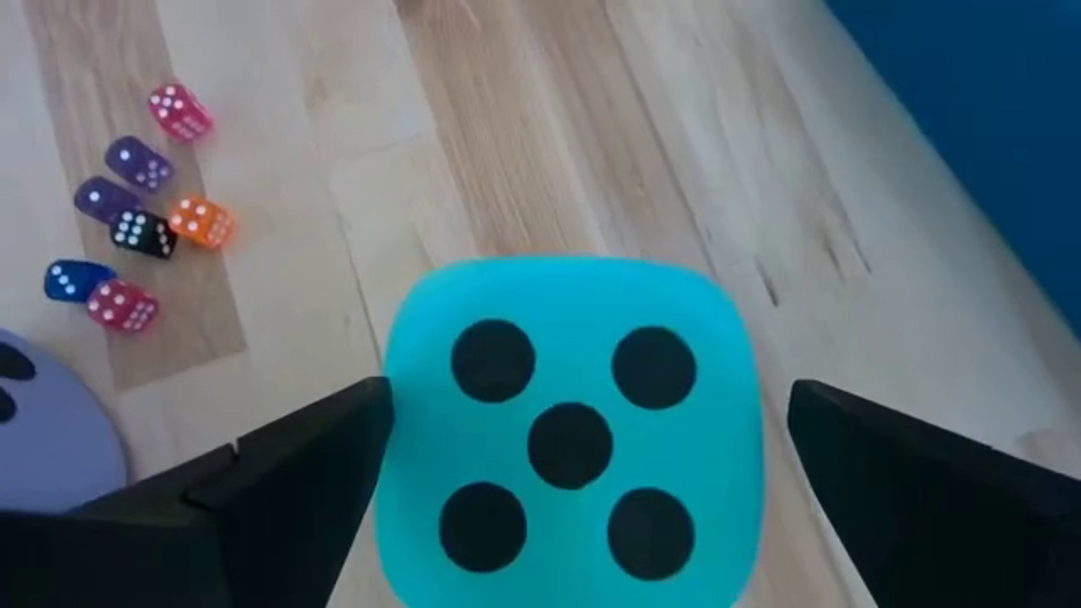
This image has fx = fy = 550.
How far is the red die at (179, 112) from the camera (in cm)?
18.8
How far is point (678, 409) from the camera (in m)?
0.108
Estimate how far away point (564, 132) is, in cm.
20.3
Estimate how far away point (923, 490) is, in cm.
7.4
